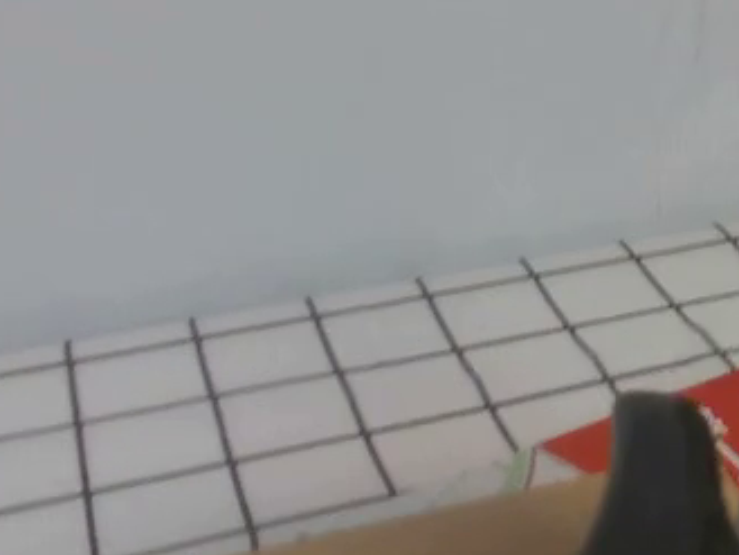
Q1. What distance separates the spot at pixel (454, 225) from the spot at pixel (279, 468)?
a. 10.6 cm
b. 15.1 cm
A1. b.

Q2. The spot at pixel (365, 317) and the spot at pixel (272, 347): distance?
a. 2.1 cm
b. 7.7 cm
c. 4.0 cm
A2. c.

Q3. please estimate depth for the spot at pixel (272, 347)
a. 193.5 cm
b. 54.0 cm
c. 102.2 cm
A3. b.

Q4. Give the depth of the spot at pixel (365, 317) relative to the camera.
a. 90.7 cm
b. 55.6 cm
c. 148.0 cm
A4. b.

